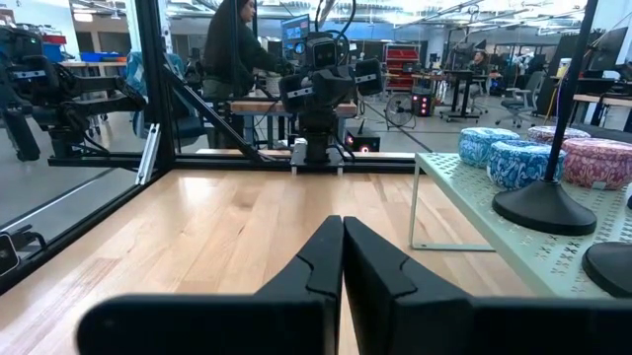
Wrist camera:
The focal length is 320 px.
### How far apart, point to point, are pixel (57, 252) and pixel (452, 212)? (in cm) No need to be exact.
62 cm

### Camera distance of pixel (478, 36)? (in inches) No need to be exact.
199 in

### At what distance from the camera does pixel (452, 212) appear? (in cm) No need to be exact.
57 cm

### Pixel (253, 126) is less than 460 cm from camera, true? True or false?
True

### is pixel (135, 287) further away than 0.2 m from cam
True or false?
True

